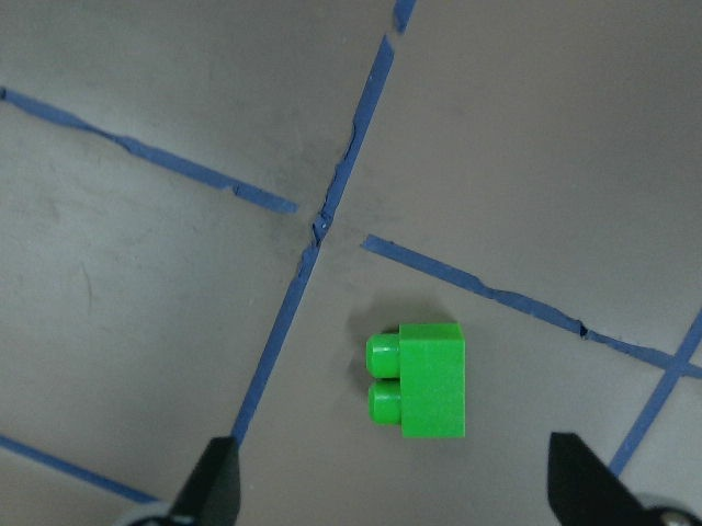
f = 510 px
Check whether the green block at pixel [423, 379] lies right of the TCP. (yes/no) Yes
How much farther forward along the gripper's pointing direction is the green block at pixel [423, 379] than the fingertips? 13.1 cm more.
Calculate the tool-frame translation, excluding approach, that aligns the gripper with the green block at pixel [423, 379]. You'd move 2.8 cm to the right and 2.1 cm down.
